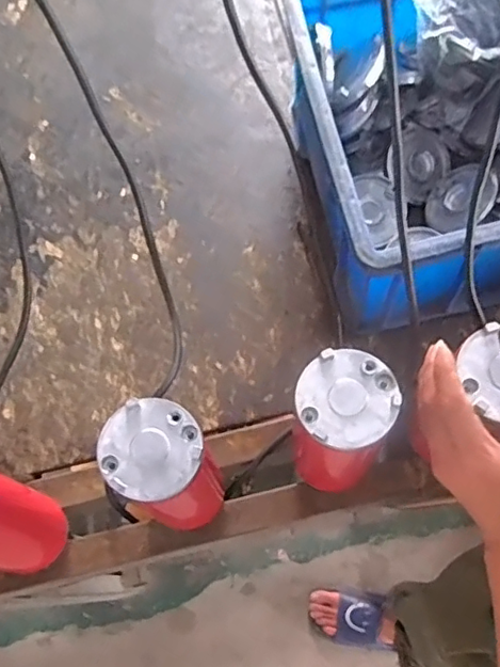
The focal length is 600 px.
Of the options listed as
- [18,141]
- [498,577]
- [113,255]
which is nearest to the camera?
[498,577]

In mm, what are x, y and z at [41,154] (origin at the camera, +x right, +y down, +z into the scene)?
(-235, -187, 762)

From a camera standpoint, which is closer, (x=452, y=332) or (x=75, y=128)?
(x=452, y=332)

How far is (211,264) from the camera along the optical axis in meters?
0.692

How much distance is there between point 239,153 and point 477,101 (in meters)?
0.259

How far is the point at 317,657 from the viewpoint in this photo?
1.188 metres

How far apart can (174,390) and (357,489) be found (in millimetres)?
214

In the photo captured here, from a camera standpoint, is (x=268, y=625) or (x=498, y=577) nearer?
(x=498, y=577)

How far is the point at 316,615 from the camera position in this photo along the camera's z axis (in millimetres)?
1222

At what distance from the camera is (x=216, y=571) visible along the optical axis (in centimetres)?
128.2

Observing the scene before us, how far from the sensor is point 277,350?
64.2 cm

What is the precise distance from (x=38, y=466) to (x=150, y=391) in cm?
13.7

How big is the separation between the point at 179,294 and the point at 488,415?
0.369 m

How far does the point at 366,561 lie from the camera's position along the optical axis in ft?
4.158

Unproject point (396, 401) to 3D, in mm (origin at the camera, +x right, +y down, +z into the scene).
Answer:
(106, 53, 429)

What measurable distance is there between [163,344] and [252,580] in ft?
2.769

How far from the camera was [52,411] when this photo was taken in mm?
628

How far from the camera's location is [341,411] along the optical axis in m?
0.432

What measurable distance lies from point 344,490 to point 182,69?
0.536 meters

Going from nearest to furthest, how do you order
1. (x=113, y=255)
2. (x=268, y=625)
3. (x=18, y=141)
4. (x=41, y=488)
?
(x=41, y=488)
(x=113, y=255)
(x=18, y=141)
(x=268, y=625)

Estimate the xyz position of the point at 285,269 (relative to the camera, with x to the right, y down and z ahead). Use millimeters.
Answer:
(40, -58, 680)

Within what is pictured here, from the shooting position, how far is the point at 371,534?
4.398 ft
